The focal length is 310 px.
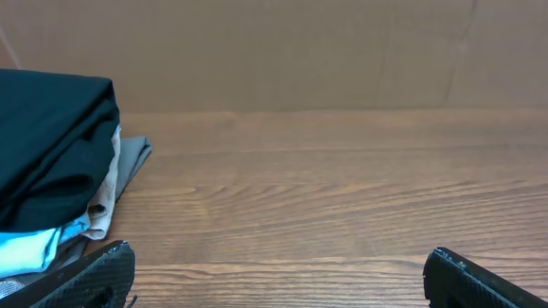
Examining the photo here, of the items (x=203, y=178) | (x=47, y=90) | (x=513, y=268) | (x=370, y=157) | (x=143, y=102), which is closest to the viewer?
(x=513, y=268)

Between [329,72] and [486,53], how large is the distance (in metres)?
0.298

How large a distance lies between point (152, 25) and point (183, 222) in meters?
0.361

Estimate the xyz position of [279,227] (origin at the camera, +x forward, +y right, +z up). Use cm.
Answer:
(33.8, 0.7, -8.0)

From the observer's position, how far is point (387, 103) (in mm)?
612

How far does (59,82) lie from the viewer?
352 millimetres

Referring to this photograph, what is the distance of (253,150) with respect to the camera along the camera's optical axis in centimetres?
48.1

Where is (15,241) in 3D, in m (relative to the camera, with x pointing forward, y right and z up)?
(0.260, -0.215, -0.073)

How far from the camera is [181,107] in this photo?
60.9 cm

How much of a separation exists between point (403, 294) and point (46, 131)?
359mm

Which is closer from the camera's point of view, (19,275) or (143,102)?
(19,275)

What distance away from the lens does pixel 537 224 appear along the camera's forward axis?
333 mm

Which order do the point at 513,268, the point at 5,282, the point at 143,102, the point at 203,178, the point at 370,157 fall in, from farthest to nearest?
the point at 143,102 > the point at 370,157 > the point at 203,178 > the point at 513,268 > the point at 5,282

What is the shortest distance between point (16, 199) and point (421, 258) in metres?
0.367

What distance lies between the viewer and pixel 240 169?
1.432ft

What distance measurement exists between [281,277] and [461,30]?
0.535 meters

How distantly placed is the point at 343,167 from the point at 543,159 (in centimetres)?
30.7

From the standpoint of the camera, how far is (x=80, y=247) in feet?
0.993

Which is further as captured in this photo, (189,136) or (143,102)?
(143,102)

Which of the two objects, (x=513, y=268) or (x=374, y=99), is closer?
(x=513, y=268)

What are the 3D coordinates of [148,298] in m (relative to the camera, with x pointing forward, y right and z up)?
(0.268, -0.108, -0.124)

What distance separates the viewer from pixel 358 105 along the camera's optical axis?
0.614 m

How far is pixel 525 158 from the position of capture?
17.67 inches
